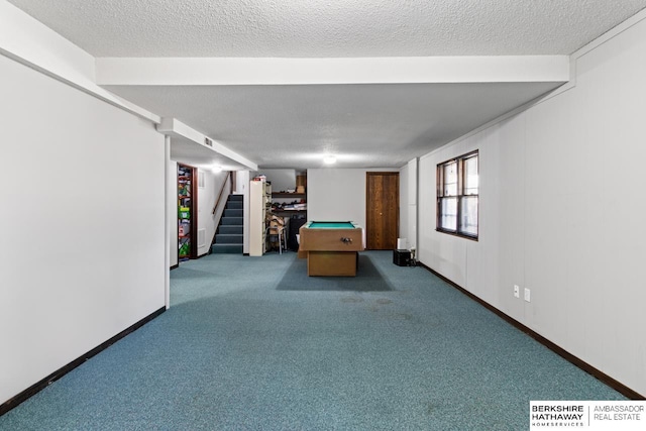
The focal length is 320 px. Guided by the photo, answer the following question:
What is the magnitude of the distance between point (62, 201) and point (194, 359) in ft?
5.05

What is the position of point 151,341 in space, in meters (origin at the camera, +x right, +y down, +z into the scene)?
(-1.56, 1.15, 2.89)

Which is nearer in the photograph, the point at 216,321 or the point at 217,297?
the point at 216,321

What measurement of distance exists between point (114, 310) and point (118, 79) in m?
1.99

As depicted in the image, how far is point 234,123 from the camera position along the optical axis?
12.5 ft

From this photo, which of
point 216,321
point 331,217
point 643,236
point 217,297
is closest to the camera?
point 643,236

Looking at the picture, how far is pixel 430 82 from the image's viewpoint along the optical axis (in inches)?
98.6

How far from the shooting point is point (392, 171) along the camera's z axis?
28.3 feet

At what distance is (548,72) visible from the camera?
2496mm

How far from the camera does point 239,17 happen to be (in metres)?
1.97

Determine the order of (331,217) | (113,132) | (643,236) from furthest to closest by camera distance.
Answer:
(331,217), (113,132), (643,236)

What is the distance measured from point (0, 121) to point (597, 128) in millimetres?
3875

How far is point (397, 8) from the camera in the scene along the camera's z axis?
187cm

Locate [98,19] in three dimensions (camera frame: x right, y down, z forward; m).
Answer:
(-1.42, -1.24, 2.00)

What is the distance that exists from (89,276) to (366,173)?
23.0 ft

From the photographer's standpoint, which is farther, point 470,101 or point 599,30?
point 470,101

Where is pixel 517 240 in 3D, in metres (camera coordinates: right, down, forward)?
(1.97, 0.26, 3.22)

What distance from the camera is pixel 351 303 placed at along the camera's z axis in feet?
13.1

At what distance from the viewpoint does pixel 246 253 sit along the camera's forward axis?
7.82 m

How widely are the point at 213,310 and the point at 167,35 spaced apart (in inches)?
111

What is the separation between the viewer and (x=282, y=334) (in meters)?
3.03

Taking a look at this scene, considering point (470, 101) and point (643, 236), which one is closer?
point (643, 236)

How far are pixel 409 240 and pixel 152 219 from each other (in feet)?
17.4
